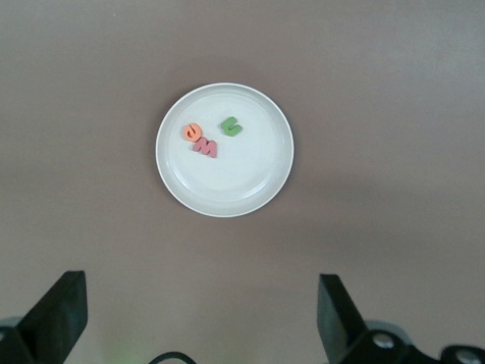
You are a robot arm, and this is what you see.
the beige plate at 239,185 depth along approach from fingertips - 17 in
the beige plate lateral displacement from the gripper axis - 1 in right
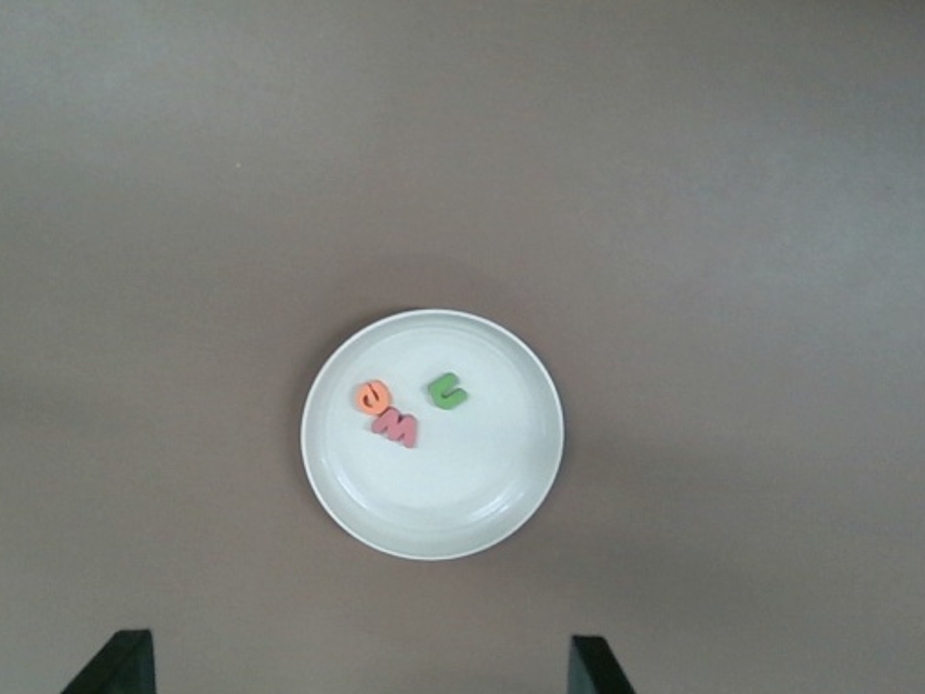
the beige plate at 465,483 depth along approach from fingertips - 16 in
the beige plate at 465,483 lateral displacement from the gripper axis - 2 in right
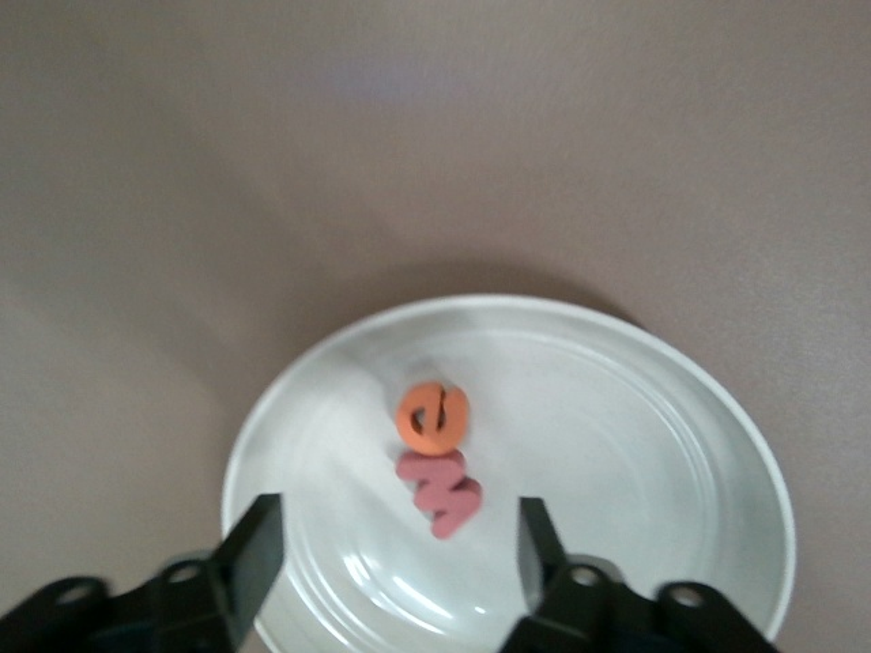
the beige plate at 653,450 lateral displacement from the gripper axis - 3 in right
